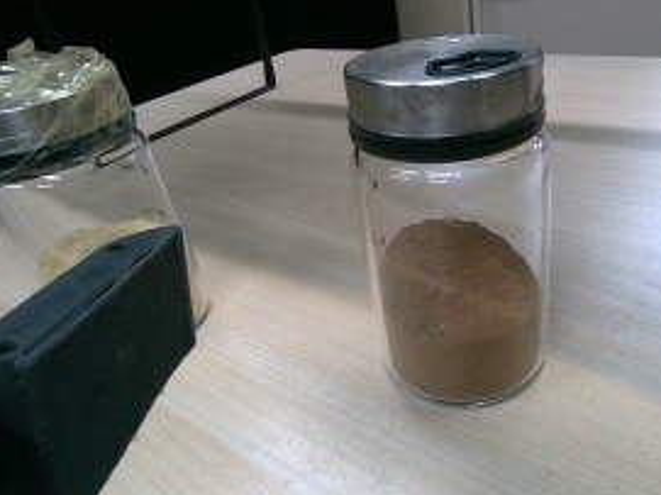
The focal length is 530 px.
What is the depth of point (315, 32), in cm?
143.5
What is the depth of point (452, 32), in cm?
187.7
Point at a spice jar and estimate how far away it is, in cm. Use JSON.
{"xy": [447, 103], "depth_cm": 12.7}
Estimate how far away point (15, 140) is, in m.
0.17
